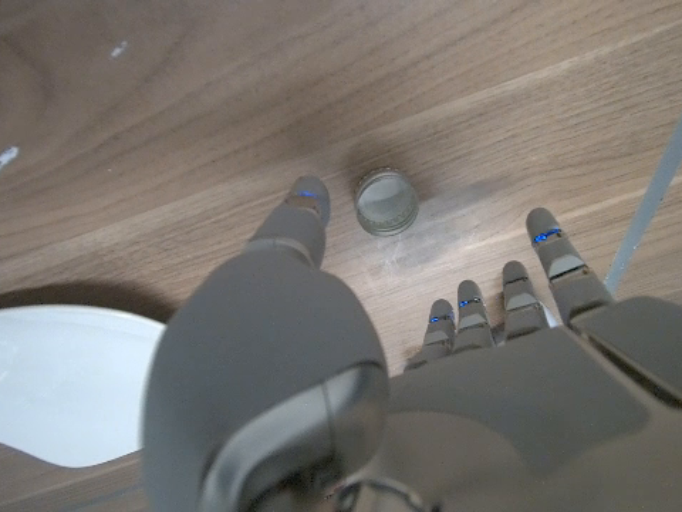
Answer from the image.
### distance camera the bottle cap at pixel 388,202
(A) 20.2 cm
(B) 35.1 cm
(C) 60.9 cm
A

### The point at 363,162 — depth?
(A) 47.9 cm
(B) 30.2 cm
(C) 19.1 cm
C

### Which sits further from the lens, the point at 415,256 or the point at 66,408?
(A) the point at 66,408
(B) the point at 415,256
A

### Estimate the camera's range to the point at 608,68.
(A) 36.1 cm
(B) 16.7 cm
B

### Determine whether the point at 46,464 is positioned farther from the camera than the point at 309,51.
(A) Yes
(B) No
A

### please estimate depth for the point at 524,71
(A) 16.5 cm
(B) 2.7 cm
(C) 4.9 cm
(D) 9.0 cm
A

